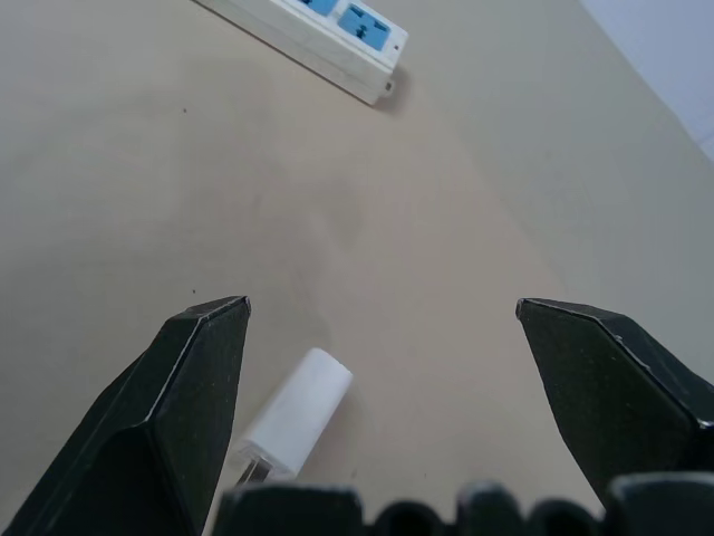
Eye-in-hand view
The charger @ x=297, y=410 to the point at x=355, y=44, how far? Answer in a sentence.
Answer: The distance from the charger @ x=297, y=410 to the point at x=355, y=44 is 23.1 cm.
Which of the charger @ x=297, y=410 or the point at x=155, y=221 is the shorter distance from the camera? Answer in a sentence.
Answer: Between the charger @ x=297, y=410 and the point at x=155, y=221, the one that comes first in depth is the charger @ x=297, y=410.
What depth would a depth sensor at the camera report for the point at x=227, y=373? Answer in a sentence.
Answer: The camera is separated from the point at x=227, y=373 by 8.9 cm.
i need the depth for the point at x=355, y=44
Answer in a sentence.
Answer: The camera sees the point at x=355, y=44 at a depth of 28.6 cm.
